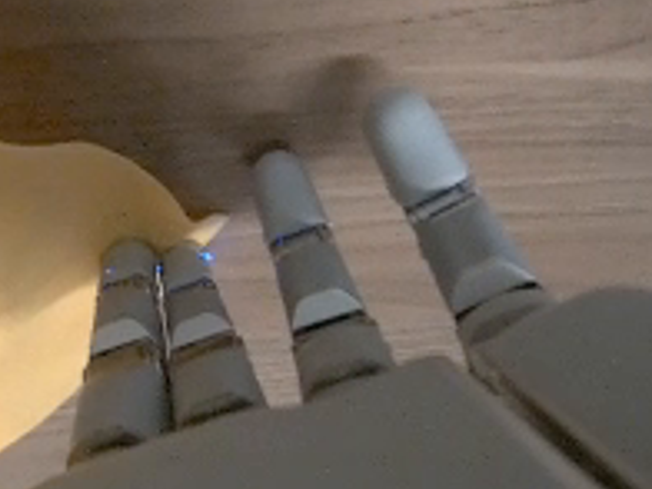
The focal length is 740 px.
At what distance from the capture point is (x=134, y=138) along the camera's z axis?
0.477 feet

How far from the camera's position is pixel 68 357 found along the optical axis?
15.1 cm

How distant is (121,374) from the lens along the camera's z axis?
10.4cm

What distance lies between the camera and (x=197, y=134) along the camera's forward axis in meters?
0.15

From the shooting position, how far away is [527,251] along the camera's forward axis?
210mm

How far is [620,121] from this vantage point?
0.19 metres

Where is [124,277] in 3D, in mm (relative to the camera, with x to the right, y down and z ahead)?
(-36, 6, 130)

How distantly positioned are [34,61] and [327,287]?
65mm

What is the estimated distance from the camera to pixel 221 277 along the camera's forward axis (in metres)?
0.18

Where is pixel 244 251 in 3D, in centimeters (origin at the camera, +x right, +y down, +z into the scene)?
(-2.0, 0.1, 17.6)

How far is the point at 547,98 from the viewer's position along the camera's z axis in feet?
0.58

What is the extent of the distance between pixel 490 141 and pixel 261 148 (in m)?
0.05

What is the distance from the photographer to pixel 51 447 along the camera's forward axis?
188 millimetres

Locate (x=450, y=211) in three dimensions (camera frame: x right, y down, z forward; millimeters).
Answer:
(17, -5, 127)
